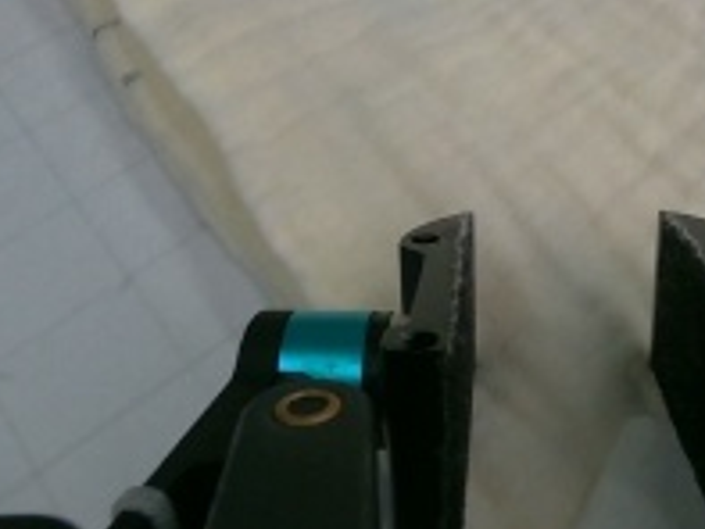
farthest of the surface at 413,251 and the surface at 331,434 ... The surface at 413,251
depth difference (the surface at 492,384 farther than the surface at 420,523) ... 3 cm
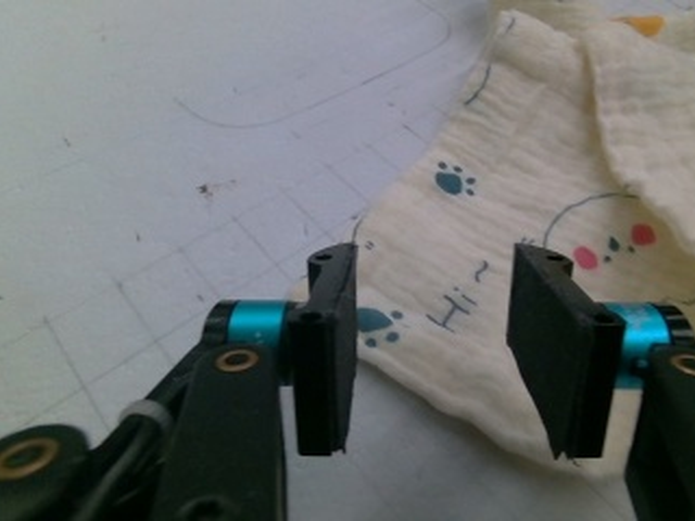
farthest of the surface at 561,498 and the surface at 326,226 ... The surface at 326,226
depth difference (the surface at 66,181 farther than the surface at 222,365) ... 10 cm
